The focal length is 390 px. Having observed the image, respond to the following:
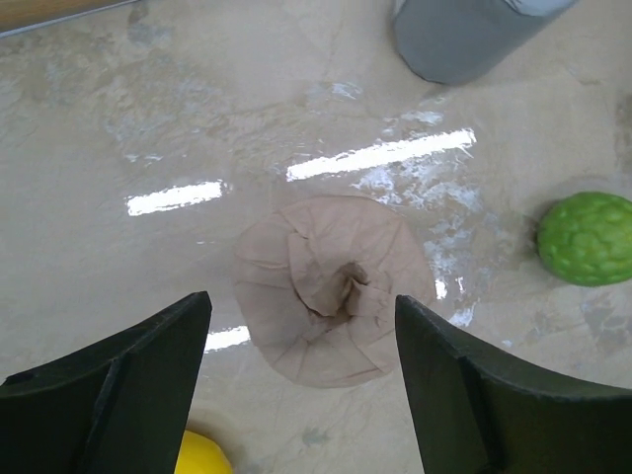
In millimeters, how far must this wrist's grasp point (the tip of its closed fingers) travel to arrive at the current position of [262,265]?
56

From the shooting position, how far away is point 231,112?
0.987 ft

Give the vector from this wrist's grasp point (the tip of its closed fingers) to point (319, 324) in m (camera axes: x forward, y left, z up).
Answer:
(0.053, -0.007, -0.020)

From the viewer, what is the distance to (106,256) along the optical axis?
30.0cm

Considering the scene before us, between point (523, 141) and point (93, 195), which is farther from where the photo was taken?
point (523, 141)

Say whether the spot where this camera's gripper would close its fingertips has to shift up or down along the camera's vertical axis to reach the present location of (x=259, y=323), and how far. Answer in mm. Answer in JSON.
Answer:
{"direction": "down", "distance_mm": 19}

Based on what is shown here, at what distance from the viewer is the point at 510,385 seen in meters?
0.066

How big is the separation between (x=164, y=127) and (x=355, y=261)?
19.7cm

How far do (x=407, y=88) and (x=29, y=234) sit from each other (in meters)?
0.319

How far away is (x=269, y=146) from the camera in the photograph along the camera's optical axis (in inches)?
12.00

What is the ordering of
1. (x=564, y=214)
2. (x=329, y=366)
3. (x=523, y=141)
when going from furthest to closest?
(x=523, y=141)
(x=564, y=214)
(x=329, y=366)

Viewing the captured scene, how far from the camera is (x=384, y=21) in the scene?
30.6cm

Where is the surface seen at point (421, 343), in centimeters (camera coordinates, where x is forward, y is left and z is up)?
(11.1, -2.9, -3.0)

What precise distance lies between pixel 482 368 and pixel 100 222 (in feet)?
0.998

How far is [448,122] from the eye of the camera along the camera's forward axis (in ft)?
1.032

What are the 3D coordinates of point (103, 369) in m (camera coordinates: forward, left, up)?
(0.077, 0.045, -0.026)

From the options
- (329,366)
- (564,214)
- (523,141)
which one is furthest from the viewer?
(523,141)

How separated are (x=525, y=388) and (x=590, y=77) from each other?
360 mm

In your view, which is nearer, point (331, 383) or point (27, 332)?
point (331, 383)

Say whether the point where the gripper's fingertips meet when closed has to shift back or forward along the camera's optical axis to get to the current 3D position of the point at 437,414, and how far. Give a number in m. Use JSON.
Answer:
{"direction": "back", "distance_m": 0.052}

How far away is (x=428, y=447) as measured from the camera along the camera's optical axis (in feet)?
0.345

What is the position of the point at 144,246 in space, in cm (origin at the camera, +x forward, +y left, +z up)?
(30.2, 14.0, -0.5)

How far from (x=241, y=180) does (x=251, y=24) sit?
0.122m

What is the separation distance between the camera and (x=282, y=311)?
20.1 centimetres

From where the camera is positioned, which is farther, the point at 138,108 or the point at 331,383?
the point at 138,108

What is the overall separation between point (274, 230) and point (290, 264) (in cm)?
1.9

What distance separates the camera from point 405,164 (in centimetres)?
31.4
